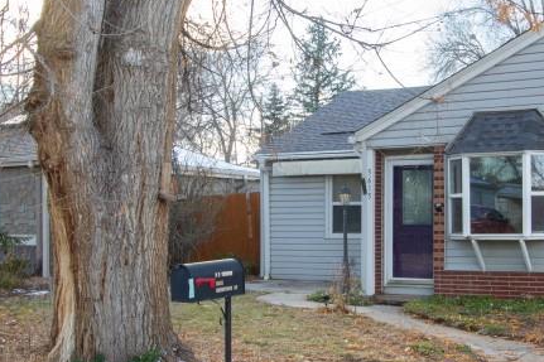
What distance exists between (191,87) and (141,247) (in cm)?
281

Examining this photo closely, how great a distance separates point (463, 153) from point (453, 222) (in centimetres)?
115

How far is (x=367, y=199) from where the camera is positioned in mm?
14388

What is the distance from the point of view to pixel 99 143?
22.2 ft

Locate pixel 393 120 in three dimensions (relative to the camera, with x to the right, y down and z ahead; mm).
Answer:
(1999, -989, 14078)

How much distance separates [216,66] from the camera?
9.23 m

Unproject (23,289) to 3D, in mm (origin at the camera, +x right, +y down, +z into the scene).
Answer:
(-4671, 2070, 16552)

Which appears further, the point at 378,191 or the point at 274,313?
the point at 378,191

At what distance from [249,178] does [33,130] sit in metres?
16.2

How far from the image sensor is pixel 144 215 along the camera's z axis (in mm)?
6848

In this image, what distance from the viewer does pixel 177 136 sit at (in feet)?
33.6

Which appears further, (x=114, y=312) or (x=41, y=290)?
(x=41, y=290)

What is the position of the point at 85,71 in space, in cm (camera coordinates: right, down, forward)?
(-141, -82, 674)

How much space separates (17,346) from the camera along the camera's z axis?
9261 mm

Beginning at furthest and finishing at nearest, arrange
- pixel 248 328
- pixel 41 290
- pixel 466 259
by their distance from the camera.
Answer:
pixel 41 290, pixel 466 259, pixel 248 328

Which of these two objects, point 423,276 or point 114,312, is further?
point 423,276

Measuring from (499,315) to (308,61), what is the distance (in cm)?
496

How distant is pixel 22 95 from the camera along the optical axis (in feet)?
23.4

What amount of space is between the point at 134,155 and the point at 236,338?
3.42 metres

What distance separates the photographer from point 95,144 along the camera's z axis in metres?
6.75

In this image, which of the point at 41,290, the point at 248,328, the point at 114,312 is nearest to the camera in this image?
the point at 114,312

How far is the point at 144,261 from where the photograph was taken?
6850 millimetres

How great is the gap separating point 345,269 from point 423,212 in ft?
5.45
